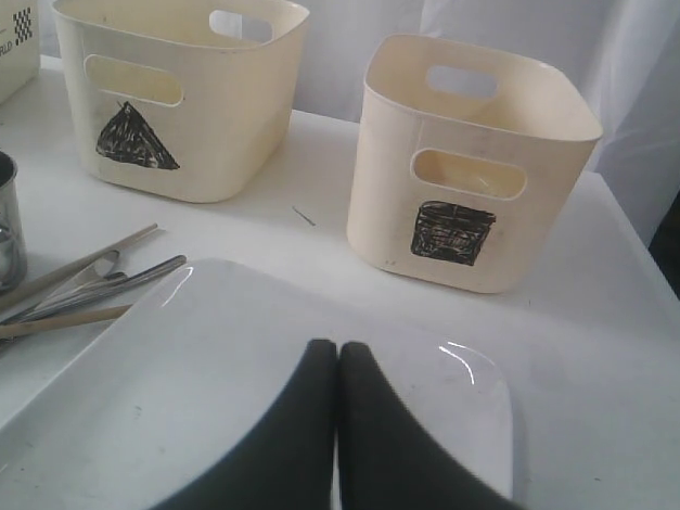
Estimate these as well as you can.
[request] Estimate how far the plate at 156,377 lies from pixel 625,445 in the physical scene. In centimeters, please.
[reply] 30.3cm
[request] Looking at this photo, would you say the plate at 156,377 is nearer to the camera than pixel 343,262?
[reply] yes
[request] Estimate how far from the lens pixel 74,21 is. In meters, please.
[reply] 0.417m
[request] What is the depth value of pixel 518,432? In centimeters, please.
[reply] 34.9cm
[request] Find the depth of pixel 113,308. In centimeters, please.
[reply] 37.5cm
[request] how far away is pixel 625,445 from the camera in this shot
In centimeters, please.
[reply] 35.5cm
